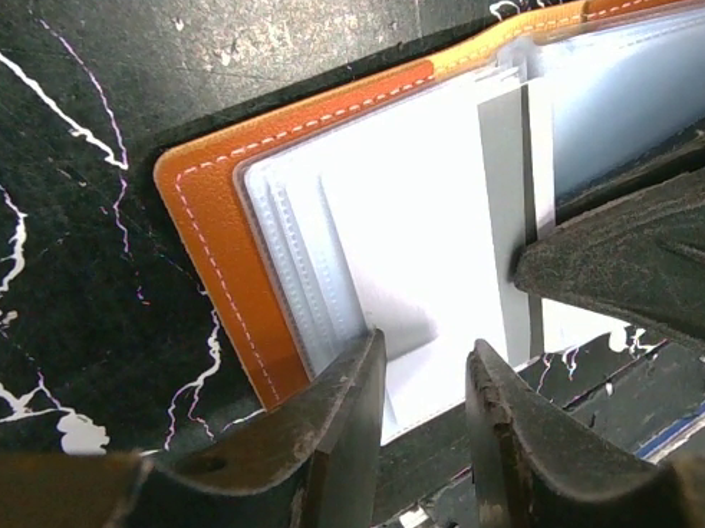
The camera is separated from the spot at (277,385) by 5.8 in.
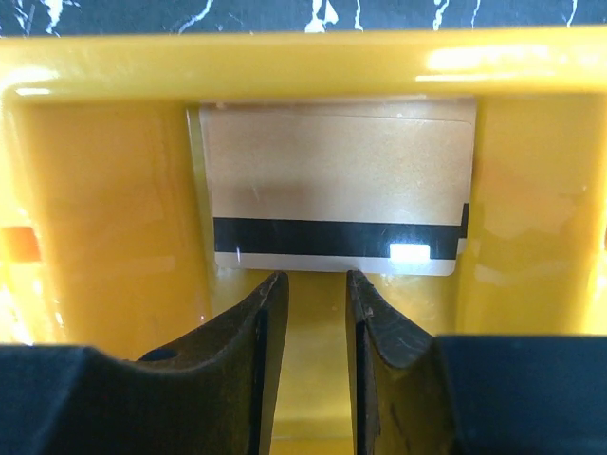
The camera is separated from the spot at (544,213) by 3.5 in.
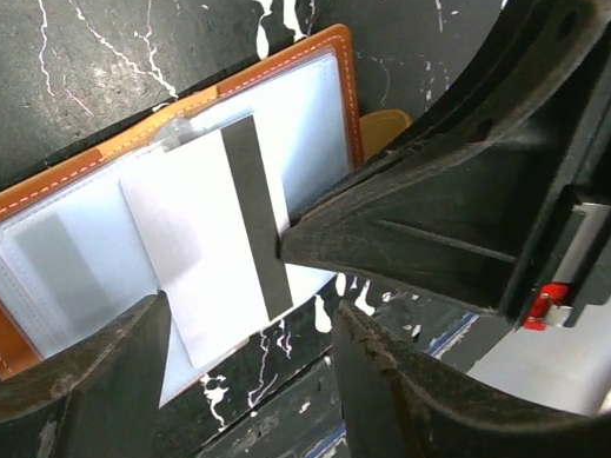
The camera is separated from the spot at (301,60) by 7.0 in.
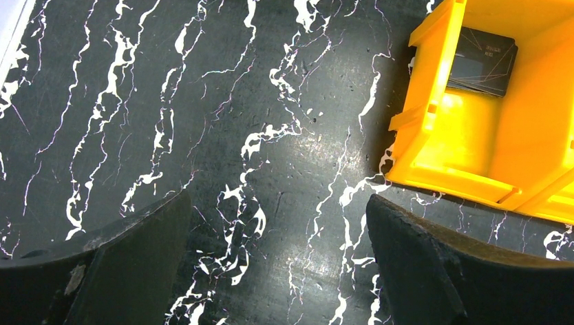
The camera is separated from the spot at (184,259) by 11.2 in.
